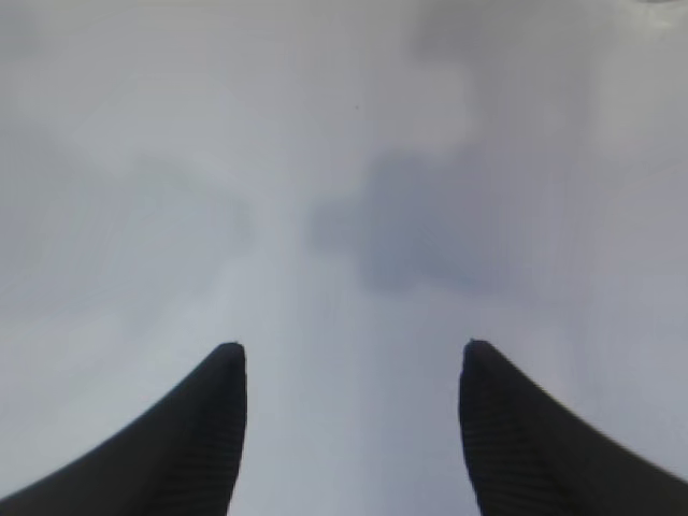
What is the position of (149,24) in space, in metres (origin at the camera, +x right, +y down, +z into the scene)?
(-0.086, -0.096, 0.237)

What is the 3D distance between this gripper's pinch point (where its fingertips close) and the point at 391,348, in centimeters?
11.9

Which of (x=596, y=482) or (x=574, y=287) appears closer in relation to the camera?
(x=596, y=482)

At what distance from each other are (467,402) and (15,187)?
8.28 inches

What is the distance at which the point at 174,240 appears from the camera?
232mm

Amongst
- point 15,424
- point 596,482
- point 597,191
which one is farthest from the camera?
point 597,191

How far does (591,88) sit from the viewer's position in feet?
0.827

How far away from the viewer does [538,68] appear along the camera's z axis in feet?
0.823

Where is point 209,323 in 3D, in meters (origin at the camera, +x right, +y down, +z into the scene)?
(-0.059, 0.036, 0.231)

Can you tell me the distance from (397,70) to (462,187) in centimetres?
6.2

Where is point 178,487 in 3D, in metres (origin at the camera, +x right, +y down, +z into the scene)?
(-0.024, 0.036, 0.077)

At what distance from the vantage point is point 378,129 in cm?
24.3

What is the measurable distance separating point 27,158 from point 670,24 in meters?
0.303

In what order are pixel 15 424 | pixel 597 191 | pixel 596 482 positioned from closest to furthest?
pixel 596 482 → pixel 15 424 → pixel 597 191

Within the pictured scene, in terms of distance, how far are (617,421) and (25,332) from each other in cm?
26.3

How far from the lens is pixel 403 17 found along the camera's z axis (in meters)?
0.247

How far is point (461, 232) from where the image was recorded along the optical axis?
0.795ft

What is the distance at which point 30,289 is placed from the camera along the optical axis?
226 millimetres

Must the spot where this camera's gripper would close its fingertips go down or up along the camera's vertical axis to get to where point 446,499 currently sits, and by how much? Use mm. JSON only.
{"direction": "down", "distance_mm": 82}

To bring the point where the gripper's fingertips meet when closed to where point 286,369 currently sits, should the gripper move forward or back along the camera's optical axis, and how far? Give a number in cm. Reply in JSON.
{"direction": "forward", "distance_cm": 11.2}

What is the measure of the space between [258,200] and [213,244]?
2.8 cm

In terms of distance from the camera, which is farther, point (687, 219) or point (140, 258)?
point (687, 219)

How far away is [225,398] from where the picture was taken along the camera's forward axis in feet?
0.327

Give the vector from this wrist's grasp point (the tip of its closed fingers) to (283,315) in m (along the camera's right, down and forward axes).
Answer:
(-0.029, 0.001, 0.113)

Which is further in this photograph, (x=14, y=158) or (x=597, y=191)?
(x=597, y=191)

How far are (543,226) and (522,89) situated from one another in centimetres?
6.5

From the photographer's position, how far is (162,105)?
0.235 metres
